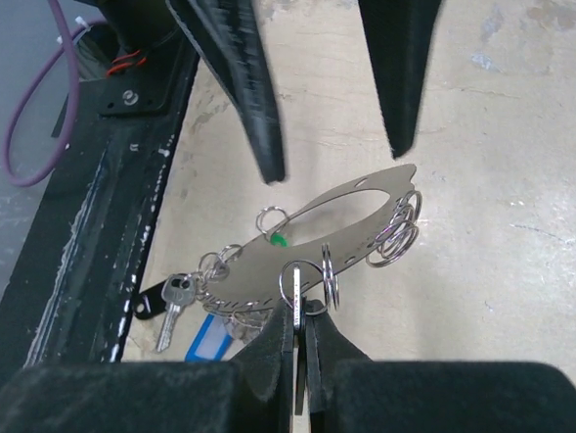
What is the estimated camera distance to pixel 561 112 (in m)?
0.285

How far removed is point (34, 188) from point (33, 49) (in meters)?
0.192

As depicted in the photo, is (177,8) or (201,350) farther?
(201,350)

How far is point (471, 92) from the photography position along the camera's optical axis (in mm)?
312

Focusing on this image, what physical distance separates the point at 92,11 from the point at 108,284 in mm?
330

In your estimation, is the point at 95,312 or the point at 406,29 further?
the point at 95,312

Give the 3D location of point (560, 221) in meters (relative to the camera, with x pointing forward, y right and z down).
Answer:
(0.254, 0.169, 0.003)

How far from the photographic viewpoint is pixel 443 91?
0.318 meters

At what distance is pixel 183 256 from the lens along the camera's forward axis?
318 mm

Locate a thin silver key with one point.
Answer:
(296, 290)

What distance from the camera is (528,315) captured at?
0.237 meters

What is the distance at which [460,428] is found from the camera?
30mm

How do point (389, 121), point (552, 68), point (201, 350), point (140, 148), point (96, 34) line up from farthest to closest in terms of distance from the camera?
point (96, 34)
point (140, 148)
point (552, 68)
point (201, 350)
point (389, 121)

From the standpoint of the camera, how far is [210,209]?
1.079ft

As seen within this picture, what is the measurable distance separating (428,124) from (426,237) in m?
0.090

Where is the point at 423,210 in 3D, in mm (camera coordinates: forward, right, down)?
(282, 92, -4)

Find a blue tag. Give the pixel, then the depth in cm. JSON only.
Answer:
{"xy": [206, 336], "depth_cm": 28.4}

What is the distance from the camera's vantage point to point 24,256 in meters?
0.348

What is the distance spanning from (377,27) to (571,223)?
19.8cm
